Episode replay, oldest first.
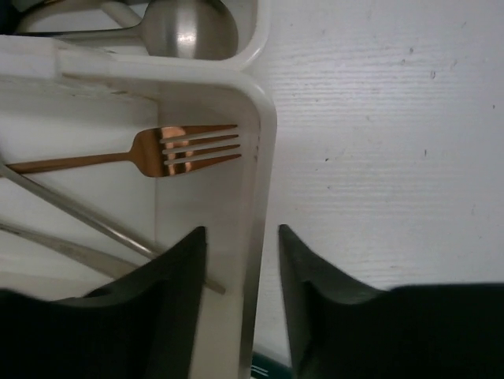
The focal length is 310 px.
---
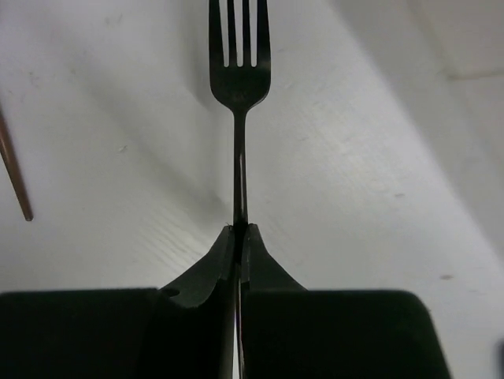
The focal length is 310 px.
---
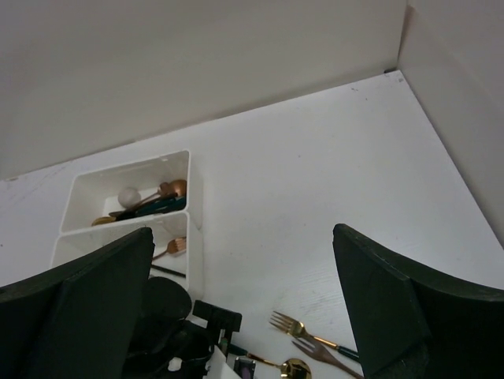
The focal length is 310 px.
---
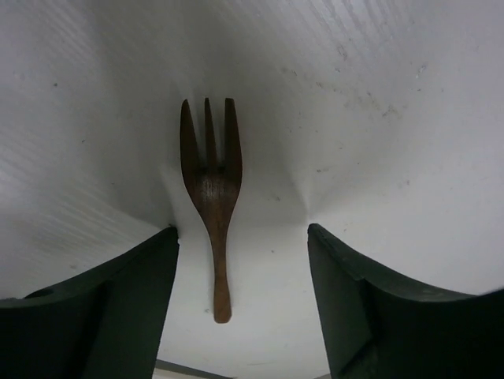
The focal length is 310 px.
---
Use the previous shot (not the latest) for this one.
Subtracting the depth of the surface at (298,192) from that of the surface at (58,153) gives 199 millimetres.
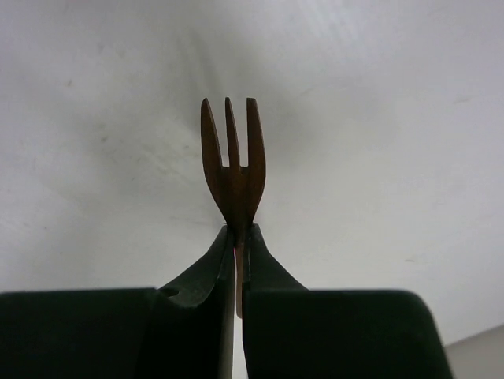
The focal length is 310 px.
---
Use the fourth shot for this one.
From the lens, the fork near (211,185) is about 124 millimetres away.
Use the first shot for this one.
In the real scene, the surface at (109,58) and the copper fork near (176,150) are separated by 67 millimetres, point to point.
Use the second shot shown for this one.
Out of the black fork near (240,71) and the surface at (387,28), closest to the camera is the black fork near (240,71).
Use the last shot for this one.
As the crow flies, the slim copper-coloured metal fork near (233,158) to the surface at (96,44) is 70 millimetres.
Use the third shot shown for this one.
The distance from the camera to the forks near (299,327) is 477 millimetres.
